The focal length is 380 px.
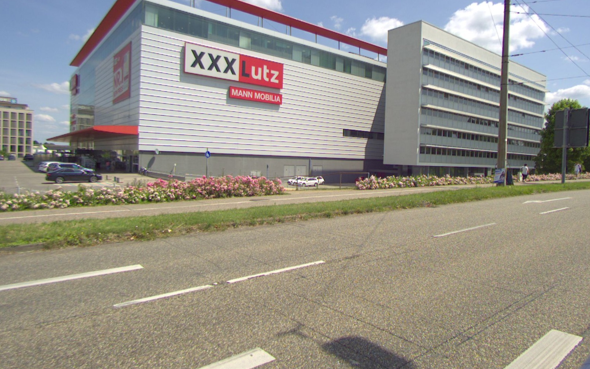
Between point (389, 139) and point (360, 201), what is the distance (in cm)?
6033

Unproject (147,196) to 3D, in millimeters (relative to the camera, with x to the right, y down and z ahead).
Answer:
(-4987, 377, 12869)

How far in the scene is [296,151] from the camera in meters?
70.1

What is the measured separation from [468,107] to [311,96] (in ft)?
106

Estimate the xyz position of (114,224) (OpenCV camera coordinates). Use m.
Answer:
(-3.68, 0.77, 7.84)

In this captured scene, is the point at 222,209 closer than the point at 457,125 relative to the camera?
Yes

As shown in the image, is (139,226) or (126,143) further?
(126,143)

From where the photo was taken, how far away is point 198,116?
58.2 metres

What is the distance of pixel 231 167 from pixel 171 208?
171 feet

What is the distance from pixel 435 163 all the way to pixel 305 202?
205 feet

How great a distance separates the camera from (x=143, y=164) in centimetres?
5410

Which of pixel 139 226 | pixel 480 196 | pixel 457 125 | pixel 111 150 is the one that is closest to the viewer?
pixel 139 226

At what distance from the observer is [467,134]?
7502 centimetres

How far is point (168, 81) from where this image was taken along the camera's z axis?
5505 centimetres

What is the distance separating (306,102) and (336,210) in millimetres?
61772

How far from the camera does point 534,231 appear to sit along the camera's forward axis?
820cm

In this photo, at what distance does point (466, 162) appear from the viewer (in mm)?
75085

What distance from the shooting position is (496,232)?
26.7ft

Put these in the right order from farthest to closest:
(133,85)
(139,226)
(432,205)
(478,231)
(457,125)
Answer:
(457,125)
(133,85)
(432,205)
(478,231)
(139,226)

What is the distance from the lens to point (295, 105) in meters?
69.1

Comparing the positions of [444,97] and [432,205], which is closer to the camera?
[432,205]

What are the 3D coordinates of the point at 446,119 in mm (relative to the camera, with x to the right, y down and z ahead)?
(28921, -11869, 70130)

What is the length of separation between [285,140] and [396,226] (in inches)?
2370
